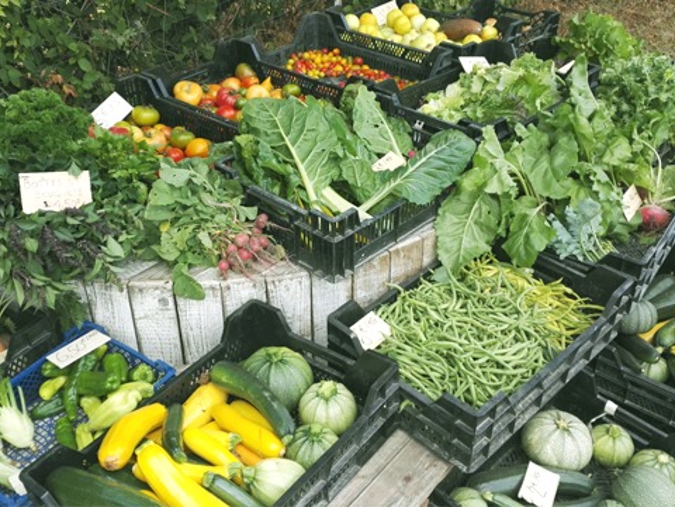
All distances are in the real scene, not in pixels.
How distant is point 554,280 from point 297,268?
116cm

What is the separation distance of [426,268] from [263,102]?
1.05 meters

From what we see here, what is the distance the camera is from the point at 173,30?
4.89 m

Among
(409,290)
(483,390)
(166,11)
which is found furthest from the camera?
(166,11)

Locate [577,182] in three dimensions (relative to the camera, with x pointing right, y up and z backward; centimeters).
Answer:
(112, 33, -319)

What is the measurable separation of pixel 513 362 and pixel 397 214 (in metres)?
0.76

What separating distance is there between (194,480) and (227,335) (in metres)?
0.65

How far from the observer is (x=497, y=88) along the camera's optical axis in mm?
3818

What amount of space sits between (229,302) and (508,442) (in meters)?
1.30

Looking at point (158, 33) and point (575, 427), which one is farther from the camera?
point (158, 33)

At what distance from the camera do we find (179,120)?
3707mm

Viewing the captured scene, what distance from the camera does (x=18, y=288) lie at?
2.51 metres

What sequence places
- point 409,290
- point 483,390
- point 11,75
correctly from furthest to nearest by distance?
point 11,75 > point 409,290 > point 483,390

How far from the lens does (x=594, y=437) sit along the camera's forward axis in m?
2.83

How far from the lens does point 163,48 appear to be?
4769mm

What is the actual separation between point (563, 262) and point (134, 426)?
1947mm

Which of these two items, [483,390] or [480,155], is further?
[480,155]

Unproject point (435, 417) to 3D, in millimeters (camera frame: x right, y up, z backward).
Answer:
(343, -576, -2379)

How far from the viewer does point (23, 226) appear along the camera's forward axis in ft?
8.17

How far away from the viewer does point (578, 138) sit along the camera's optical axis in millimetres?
3272

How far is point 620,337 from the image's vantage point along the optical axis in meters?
3.16

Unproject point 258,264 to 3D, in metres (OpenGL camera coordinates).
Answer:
(-0.33, -0.04, -2.77)

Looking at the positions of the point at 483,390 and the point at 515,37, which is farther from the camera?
the point at 515,37
